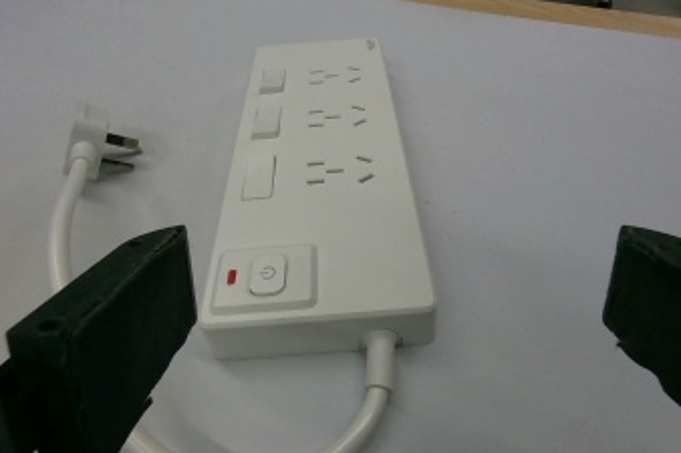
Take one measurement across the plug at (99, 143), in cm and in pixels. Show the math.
True span ≈ 3.9 cm
Endpoints: (71, 136), (136, 153)
Span in the image = √((136 − 71)² + (153 − 136)²) = 67 px
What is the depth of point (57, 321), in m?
0.061
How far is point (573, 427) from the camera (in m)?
0.146
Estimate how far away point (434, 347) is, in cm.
16.9
